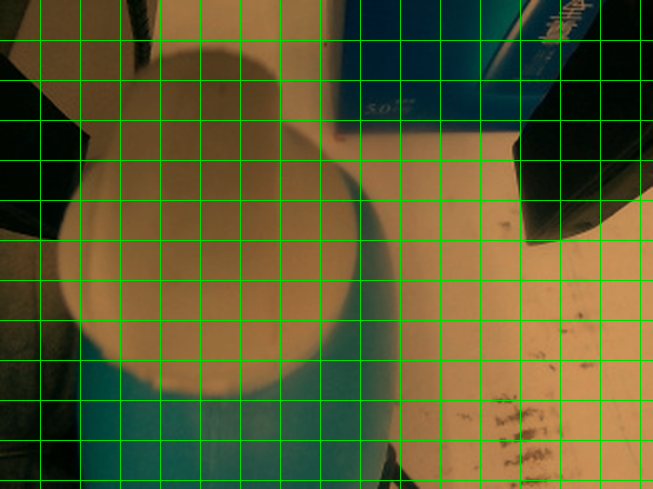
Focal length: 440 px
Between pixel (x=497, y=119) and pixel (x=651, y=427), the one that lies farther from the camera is pixel (x=497, y=119).
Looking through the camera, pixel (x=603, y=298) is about twenty-nine centimetres away.
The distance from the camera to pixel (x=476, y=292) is twenty-nine centimetres.
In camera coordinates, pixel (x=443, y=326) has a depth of twenty-eight centimetres.
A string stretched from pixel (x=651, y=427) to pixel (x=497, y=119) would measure twenty-two centimetres.
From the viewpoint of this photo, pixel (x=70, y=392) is forty-one centimetres away.
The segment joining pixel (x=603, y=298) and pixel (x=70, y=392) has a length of forty-five centimetres.
